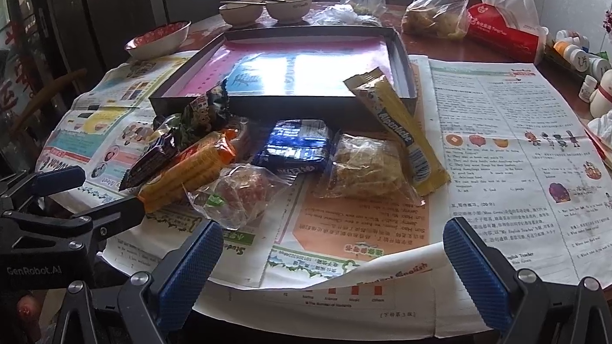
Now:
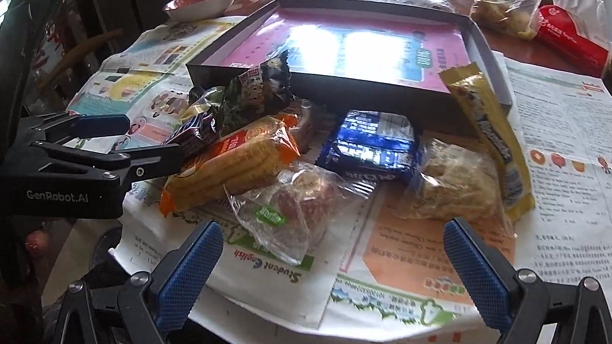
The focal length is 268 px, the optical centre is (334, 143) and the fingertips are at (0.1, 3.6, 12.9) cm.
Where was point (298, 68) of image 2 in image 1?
[239, 92]
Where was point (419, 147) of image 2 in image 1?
[333, 142]
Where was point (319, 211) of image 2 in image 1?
[253, 197]
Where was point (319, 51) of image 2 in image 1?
[260, 75]
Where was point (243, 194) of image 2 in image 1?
[196, 190]
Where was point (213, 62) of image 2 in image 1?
[171, 94]
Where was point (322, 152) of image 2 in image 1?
[256, 155]
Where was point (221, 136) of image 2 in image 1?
[179, 151]
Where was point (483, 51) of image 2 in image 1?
[402, 57]
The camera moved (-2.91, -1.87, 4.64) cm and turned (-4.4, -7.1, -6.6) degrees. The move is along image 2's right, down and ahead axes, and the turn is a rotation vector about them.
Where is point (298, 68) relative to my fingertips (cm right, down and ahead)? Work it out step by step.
Match in image 1: (239, 92)
Lens distortion: too large to triangulate
Depth ≈ 26.8 cm
Right of the camera ≈ -3.8 cm
Down from the camera ≈ -7.8 cm
From the fingertips = (right, down, depth) − fingertips = (-3.8, -7.8, 26.8) − (0.1, 3.6, 12.9) = (-3.9, -11.4, 13.9) cm
Between the fingers? no
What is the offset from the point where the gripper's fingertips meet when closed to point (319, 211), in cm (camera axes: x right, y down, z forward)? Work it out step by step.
Match in image 1: (253, 197)
Lens distortion: small
With the camera's turn undone = (253, 197) rotated by (4.4, 7.1, 6.6) degrees = (285, 167)
Shift in y = 167 − 211 = -44 px
Pixels from centre = 167 − 143 = 24 px
Depth = (focal length × move down − pixels from centre × move ahead) / shift = (268 × (-1.87) − 24 × 4.64) / (-44) = (-501.16 − 111.36) / (-44) = -612.52 / (-44) = 13.9 cm
Right of the camera = (x − centre x) × depth / focal length = (319 − 334) × 13.9 / 268 = -0.8 cm
Down from the camera = (y − centre y) × depth / focal length = (211 − 143) × 13.9 / 268 = 3.5 cm
From the fingertips = (right, down, depth) − fingertips = (-0.8, 3.5, 13.9) − (0.1, 3.6, 12.9) = (-0.9, -0.1, 1.0) cm
Between the fingers? maybe
